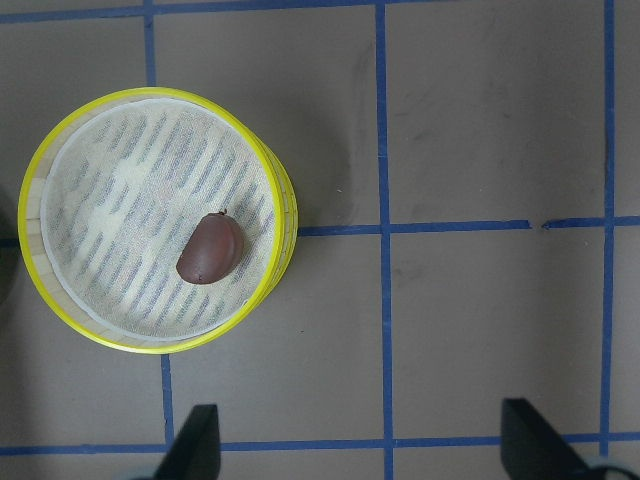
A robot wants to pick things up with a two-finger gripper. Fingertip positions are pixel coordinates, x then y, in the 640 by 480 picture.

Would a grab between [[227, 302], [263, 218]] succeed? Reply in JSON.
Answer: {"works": false, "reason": "slips"}

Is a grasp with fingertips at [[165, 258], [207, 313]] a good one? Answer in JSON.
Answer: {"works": false, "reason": "slips"}

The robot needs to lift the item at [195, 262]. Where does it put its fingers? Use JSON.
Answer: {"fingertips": [[183, 232], [251, 264]]}

